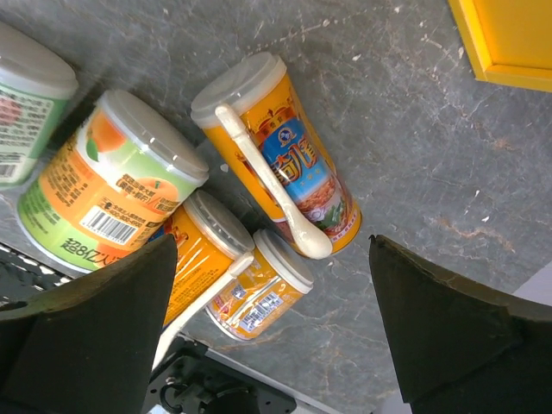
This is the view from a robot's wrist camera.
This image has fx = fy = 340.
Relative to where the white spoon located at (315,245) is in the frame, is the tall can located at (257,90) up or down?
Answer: Up
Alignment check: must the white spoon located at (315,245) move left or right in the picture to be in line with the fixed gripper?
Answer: Left
